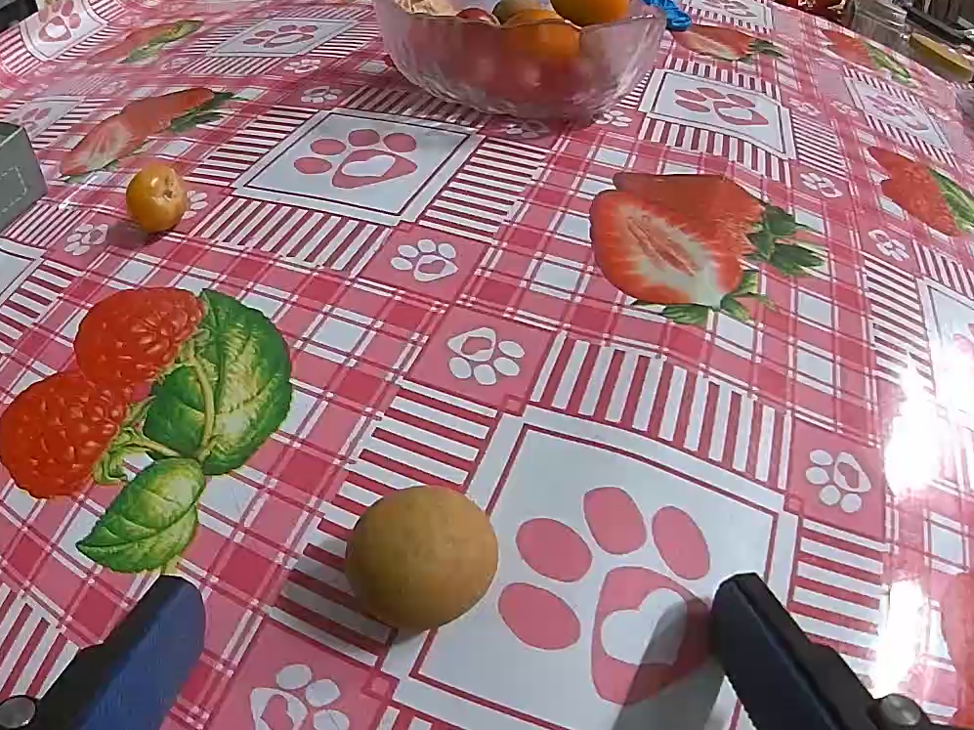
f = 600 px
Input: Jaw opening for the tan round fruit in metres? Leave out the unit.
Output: 0.027
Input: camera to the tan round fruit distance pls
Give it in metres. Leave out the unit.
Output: 0.097
